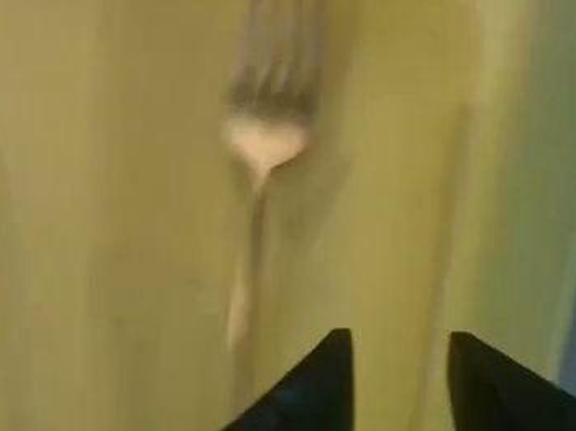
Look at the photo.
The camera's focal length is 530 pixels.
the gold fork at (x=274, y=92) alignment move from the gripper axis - 4 cm to the left / 5 cm up
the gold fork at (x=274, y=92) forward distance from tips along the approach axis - 9 cm
